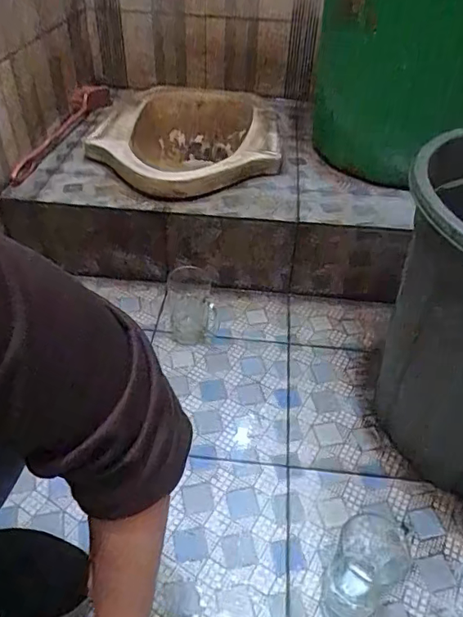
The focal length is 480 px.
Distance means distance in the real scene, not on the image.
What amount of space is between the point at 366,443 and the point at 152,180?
597mm

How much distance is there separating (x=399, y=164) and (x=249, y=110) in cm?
40.5

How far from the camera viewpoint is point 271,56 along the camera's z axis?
4.531 ft

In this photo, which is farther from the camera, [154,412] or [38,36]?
[38,36]

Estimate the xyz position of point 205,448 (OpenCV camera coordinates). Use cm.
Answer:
(-3.8, 20.9, 72.0)

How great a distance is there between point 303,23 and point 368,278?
0.626 m

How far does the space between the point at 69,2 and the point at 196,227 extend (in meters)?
0.766

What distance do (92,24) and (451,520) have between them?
52.62 inches

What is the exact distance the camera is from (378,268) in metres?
0.902

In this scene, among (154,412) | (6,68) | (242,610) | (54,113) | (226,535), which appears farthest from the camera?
(54,113)

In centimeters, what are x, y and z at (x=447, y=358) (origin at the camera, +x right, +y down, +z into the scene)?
(25.8, 5.9, 57.4)

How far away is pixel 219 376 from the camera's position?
32.31 inches

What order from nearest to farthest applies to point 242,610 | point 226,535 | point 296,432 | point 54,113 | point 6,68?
point 242,610
point 226,535
point 296,432
point 6,68
point 54,113

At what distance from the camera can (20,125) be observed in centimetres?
94.3

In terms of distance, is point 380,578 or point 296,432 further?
point 296,432

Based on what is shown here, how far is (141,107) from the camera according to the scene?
1.181 meters

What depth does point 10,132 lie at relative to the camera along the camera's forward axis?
89.2 cm

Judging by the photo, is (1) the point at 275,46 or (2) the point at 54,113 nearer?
(2) the point at 54,113

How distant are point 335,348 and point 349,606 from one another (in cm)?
42.2

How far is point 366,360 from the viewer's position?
85.5 cm

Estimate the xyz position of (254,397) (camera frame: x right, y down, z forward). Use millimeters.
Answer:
(38, 146, 794)

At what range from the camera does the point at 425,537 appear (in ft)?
2.073

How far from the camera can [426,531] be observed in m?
0.637
